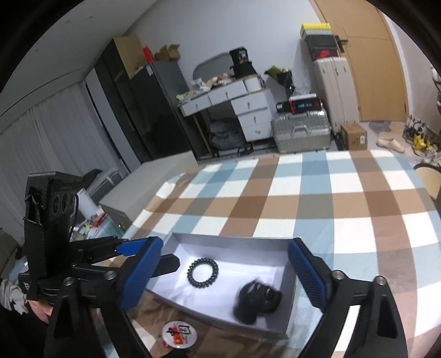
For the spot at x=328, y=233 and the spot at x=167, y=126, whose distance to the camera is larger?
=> spot at x=167, y=126
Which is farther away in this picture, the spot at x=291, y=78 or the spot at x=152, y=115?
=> spot at x=152, y=115
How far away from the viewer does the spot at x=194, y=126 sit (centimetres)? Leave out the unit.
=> 200
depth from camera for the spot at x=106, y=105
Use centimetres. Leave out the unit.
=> 211
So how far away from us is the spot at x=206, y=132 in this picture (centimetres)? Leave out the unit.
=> 206
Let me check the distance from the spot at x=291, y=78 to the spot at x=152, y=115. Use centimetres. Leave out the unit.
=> 172
